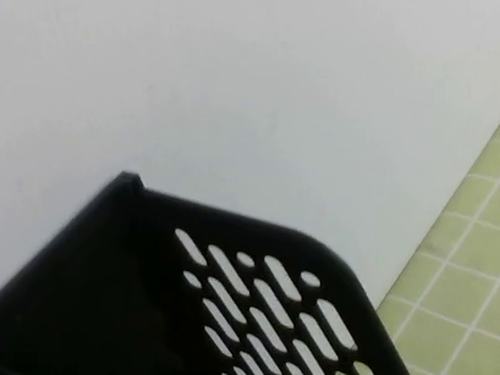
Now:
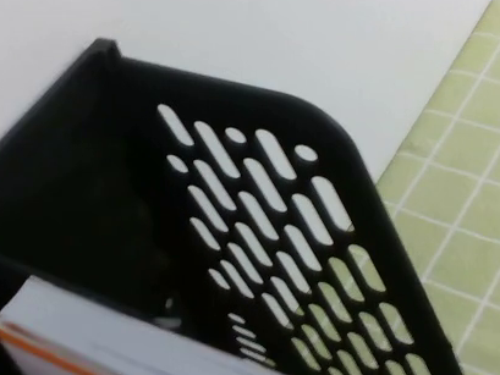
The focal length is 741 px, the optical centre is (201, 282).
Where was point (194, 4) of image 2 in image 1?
[213, 132]
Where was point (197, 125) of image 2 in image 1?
[210, 248]
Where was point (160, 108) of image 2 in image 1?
[177, 231]
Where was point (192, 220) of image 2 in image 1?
[206, 328]
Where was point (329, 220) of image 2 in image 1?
[334, 338]
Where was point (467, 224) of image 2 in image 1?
[485, 324]
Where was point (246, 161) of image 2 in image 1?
[255, 281]
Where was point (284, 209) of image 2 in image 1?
[291, 325]
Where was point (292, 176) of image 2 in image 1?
[298, 298]
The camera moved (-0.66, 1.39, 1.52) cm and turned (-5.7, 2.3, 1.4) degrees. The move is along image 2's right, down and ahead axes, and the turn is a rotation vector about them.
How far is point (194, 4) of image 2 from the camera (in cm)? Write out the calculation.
In image 1: (213, 132)
Lens distortion: small
Without the rotation = (213, 132) rotated by (5.7, -2.3, -1.4) degrees = (178, 53)
Disparity in y = 53 - 4 = 49 px
Pixels from centre = 53 - 282 = -229 px
Depth = (focal length * move down - pixels from centre * move ahead) / disparity = (741 * 1.39 - (-229) * 1.52) / 49 = (1029.99 - (-348.08)) / 49 = 1378.07 / 49 = 28.1 cm
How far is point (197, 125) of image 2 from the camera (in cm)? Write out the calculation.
In image 1: (210, 248)
Lens distortion: small
Without the rotation = (210, 248) rotated by (5.7, -2.3, -1.4) degrees = (178, 174)
Disparity in y = 174 - 125 = 49 px
Pixels from centre = 174 - 282 = -108 px
Depth = (focal length * move down - pixels from centre * move ahead) / disparity = (741 * 1.39 - (-108) * 1.52) / 49 = (1029.99 - (-164.16)) / 49 = 1194.15 / 49 = 24.4 cm
